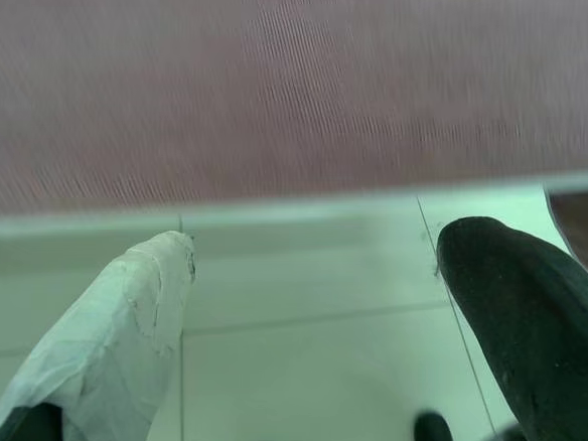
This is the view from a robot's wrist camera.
**Question:** Who is nearer to the camera, the spot at (560, 8) or the spot at (372, 341)?
**Answer:** spot at (560, 8)

**Question:** need distance the spot at (415, 0) to the spot at (543, 31)
I need it in centimetres. Number only.
**Answer:** 4.7

**Question:** Can you measure the spot at (499, 373) to the spot at (372, 341) (centimetres)? Number only.
**Answer:** 80.5

**Question:** Find the real distance, not the image one, between the spot at (163, 55) and the spot at (560, 8). I need it in centimetres. Number only.
**Answer:** 14.5

**Question:** Looking at this photo, is the spot at (499, 373) or the spot at (543, 31) farther from where the picture was taken?
**Answer:** spot at (543, 31)

